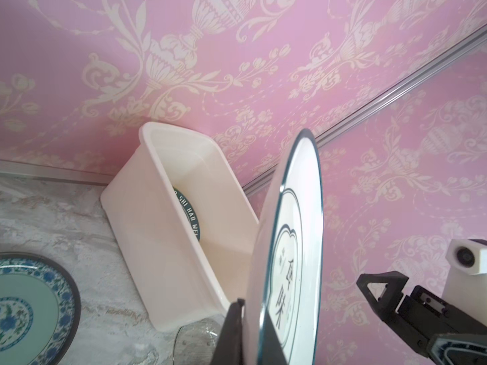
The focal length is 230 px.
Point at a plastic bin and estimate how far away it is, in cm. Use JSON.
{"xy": [190, 276], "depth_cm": 33.2}
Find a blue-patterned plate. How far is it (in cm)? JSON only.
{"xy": [5, 300], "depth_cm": 27.1}
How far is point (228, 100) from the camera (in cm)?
47.0
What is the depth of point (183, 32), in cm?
31.5
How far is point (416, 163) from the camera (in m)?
0.705
